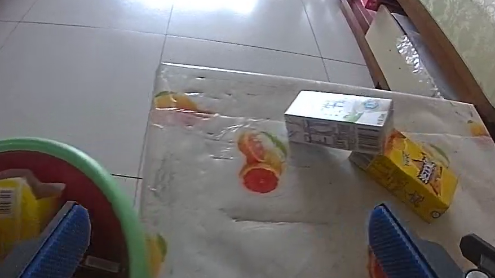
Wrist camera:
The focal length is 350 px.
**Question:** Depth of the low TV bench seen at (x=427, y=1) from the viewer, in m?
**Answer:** approximately 0.948 meters

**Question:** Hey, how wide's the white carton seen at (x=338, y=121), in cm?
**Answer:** approximately 6.1 centimeters

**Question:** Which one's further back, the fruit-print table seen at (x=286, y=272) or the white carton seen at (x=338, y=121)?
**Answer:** the white carton

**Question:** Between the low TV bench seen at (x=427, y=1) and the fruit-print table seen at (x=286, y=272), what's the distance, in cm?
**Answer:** approximately 101.5 centimeters

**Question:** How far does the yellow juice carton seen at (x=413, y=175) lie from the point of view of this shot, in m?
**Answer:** approximately 0.335 meters

